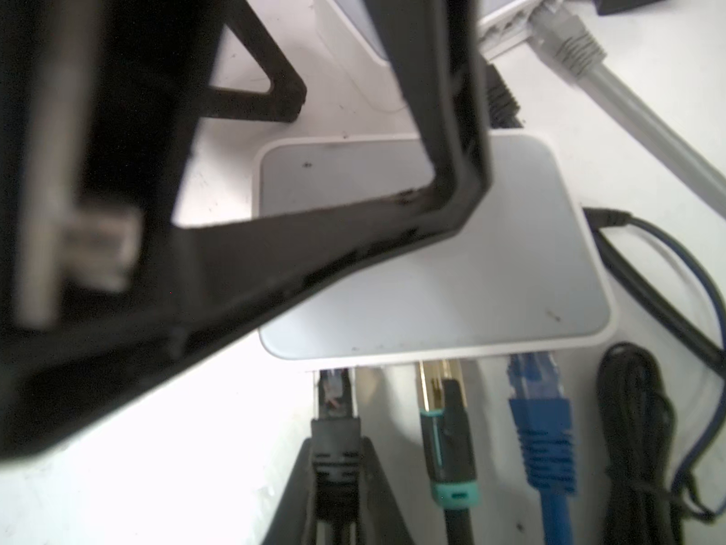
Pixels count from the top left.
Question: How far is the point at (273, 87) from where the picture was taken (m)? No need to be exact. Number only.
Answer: 0.12

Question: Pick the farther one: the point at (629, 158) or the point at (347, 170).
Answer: point at (629, 158)

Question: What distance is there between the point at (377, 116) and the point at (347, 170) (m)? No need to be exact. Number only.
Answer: 0.04

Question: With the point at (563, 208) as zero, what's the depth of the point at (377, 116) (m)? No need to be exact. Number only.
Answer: 0.03

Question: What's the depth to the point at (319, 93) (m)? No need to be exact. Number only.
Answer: 0.13

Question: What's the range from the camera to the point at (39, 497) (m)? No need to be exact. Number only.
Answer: 0.09

